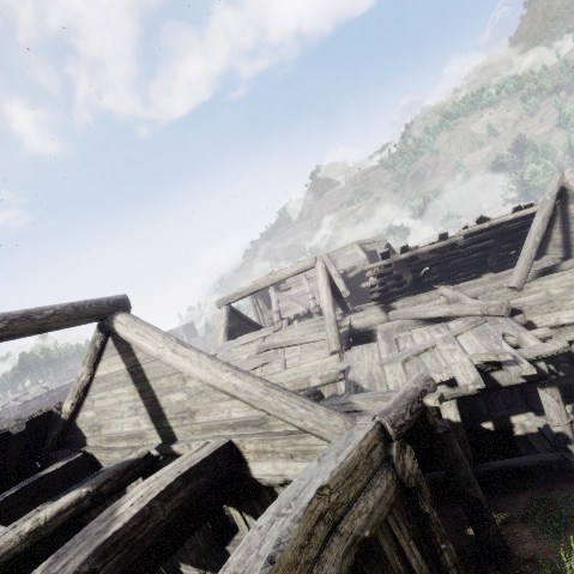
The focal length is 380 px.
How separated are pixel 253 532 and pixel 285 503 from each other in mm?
380

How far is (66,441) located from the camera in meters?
8.64

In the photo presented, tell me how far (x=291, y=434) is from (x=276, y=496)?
1.35 m

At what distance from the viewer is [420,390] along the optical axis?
5884 millimetres

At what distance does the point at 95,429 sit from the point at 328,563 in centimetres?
661

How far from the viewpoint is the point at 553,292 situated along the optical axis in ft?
42.8

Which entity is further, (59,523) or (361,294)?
(361,294)

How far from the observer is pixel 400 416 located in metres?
4.88

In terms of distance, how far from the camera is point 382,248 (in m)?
30.1

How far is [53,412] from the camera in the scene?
817cm

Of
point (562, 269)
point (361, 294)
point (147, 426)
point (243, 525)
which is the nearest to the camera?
point (243, 525)

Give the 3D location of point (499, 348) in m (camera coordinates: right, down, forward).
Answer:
(5.11, 1.53, 9.30)

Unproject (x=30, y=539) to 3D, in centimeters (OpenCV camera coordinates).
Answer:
(-353, 349, 493)

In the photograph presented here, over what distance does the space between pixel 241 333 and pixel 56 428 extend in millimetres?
10022

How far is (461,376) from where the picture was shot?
28.3 feet

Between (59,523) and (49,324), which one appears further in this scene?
(49,324)

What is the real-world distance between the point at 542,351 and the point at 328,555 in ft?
26.1

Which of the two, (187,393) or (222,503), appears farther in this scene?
(187,393)

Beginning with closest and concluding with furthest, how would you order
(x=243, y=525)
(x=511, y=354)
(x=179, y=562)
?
1. (x=243, y=525)
2. (x=179, y=562)
3. (x=511, y=354)

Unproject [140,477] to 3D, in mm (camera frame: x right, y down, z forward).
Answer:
(-2784, 3646, 6958)

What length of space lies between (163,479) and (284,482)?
5.40 feet

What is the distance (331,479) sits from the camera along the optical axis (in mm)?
3529

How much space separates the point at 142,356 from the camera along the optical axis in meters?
6.69
